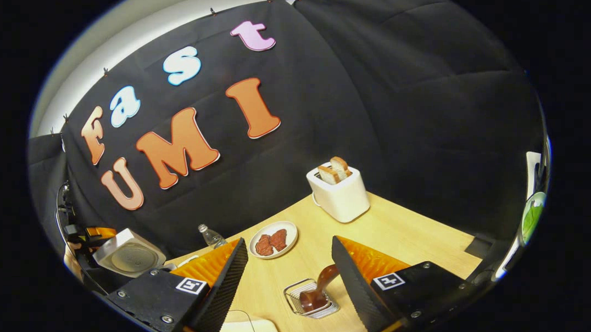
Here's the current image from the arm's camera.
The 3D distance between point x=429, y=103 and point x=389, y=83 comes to 21.6cm.
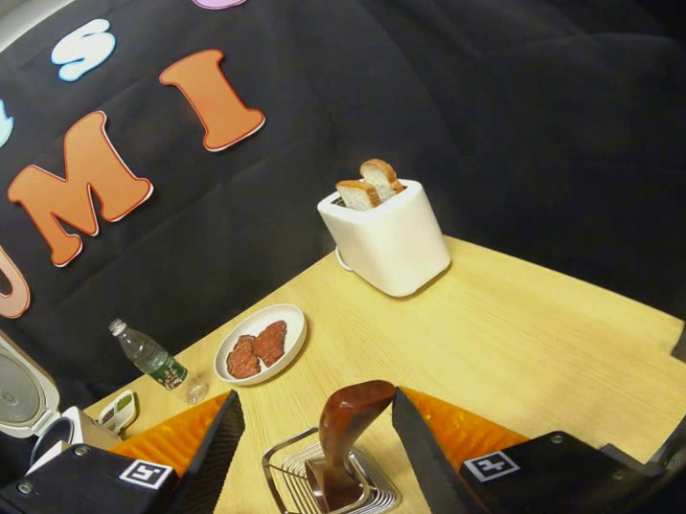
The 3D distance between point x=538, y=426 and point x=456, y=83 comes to 83.3cm.
